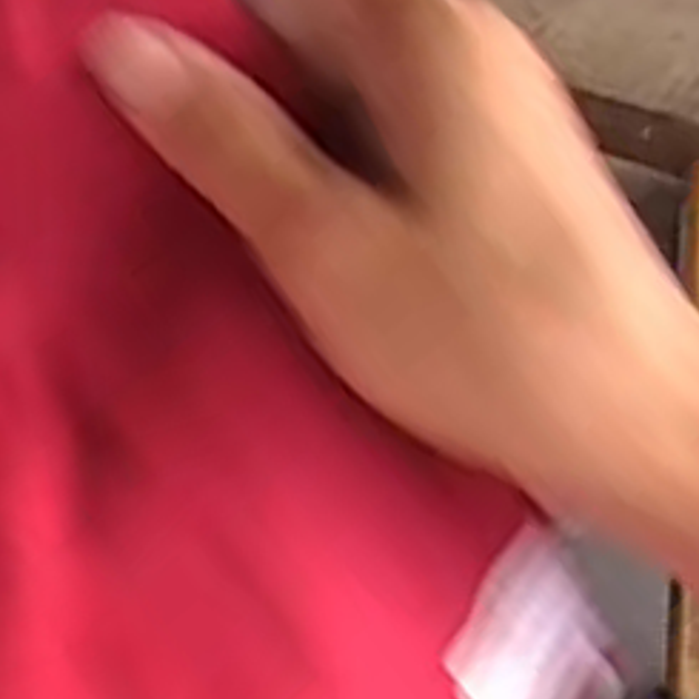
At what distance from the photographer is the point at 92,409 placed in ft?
0.911

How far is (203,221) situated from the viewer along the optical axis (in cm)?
29.1

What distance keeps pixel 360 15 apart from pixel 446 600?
4.23 inches

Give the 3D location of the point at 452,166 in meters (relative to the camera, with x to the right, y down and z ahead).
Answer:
(0.017, -0.031, 0.269)

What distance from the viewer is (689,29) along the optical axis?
4.028 ft

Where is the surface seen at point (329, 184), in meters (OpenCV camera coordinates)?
(-0.003, -0.029, 0.274)

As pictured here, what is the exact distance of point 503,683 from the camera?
0.292 metres

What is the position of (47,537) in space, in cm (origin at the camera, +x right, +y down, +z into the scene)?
(-4.9, 3.0, 26.7)

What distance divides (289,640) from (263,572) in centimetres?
1.2

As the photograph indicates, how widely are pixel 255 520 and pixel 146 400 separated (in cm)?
2.8

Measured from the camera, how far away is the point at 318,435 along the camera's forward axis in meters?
0.277

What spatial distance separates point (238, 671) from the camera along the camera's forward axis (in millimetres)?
266

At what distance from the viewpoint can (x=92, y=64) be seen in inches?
11.62

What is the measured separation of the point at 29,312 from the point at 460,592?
0.091m

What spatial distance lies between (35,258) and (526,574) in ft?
0.351

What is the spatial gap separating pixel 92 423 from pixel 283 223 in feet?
0.154

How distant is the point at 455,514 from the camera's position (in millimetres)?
291

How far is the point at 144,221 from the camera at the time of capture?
291 millimetres
